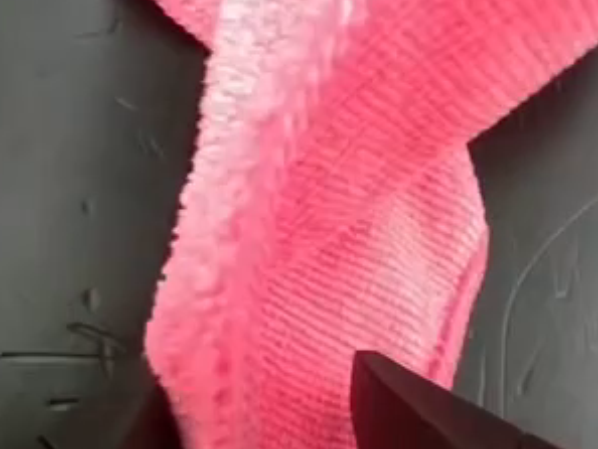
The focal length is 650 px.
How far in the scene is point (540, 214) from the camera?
6.02 inches

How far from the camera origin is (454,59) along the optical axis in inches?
4.35

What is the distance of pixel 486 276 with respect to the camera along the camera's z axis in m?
0.14

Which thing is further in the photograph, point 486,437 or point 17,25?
point 17,25

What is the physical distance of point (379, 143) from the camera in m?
0.11

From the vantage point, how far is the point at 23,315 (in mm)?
99

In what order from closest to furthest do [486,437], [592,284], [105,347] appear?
[486,437] < [105,347] < [592,284]

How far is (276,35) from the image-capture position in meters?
0.10

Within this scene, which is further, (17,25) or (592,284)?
(592,284)

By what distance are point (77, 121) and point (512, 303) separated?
0.308 feet

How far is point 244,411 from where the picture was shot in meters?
0.09

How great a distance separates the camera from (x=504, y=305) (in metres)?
0.14

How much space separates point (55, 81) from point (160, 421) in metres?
0.07

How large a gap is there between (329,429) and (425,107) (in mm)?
55

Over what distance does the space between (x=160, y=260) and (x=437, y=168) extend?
0.06 metres

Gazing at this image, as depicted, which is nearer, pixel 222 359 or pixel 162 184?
pixel 222 359

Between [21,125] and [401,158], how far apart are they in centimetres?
6.6

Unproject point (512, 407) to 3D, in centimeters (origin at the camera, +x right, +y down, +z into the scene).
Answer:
(4.1, 3.6, 13.2)

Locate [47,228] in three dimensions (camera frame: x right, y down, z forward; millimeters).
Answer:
(-43, 1, 105)

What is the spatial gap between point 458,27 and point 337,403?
63 mm

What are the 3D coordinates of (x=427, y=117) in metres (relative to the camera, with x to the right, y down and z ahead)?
(0.021, -0.017, 0.113)

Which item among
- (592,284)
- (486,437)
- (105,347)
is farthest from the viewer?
(592,284)

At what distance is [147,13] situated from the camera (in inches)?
5.07
